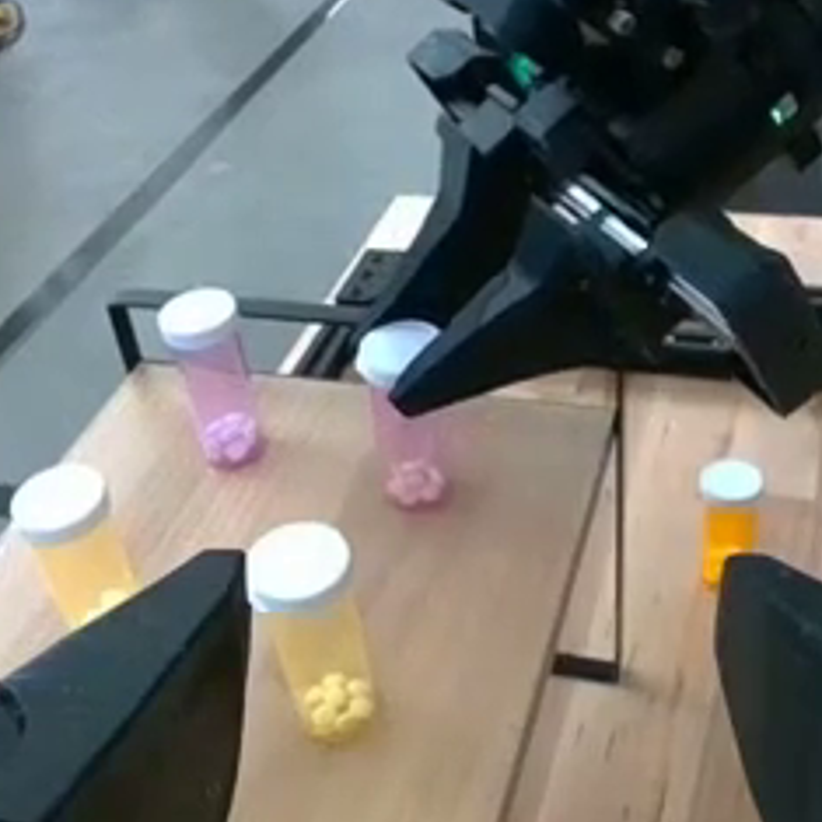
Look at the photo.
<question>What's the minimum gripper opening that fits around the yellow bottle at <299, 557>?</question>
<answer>24 millimeters.</answer>
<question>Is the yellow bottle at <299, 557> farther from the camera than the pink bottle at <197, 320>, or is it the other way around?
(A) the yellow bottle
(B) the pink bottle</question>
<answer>B</answer>
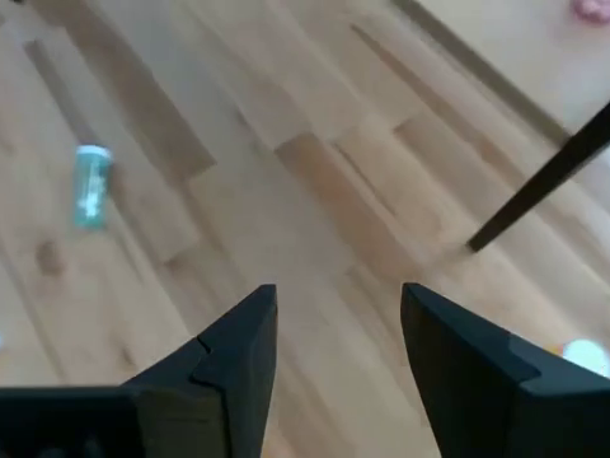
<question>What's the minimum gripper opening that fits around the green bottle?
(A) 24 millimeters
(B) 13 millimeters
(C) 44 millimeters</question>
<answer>A</answer>
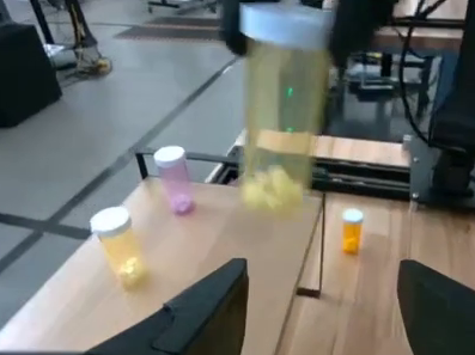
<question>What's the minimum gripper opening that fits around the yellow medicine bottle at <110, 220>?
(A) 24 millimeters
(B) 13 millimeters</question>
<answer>A</answer>
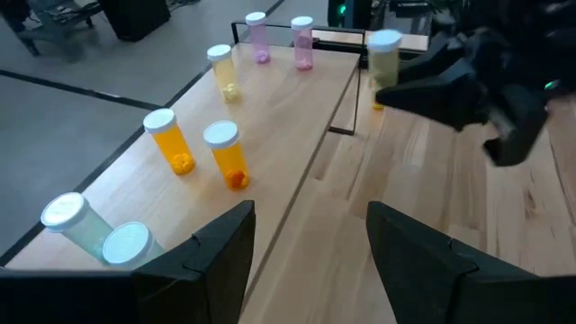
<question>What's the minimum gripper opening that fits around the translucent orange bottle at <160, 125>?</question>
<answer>23 millimeters.</answer>
